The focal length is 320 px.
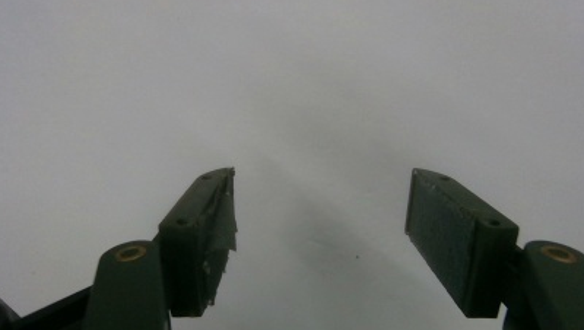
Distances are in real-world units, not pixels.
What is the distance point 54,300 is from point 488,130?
0.708 feet

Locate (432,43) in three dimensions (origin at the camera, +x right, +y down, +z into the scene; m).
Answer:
(0.080, -0.069, 0.180)

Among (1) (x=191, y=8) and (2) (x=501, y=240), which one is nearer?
(2) (x=501, y=240)

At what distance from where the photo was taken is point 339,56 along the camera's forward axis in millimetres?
173

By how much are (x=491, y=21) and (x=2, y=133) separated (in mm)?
266

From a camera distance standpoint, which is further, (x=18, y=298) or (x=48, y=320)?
(x=18, y=298)

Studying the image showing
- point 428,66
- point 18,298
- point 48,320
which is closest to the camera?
point 48,320

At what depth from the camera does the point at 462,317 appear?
13.6cm

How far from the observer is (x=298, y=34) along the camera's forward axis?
0.175 meters

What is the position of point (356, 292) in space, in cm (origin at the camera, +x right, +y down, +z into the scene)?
(2.8, 5.5, 13.7)

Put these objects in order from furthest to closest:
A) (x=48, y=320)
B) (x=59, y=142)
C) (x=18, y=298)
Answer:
(x=59, y=142), (x=18, y=298), (x=48, y=320)

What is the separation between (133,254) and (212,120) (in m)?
0.098

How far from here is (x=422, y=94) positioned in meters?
0.169

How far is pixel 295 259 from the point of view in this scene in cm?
13.9

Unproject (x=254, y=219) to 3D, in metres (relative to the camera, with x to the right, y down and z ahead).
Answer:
(-0.017, 0.025, 0.143)

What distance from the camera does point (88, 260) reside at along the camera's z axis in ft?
0.436

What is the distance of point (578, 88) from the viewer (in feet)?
0.584

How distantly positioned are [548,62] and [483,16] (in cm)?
4.4

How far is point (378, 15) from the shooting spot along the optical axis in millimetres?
183

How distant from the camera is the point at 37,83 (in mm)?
155

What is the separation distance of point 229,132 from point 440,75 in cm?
11.8

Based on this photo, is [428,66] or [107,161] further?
[428,66]

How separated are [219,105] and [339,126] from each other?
61mm
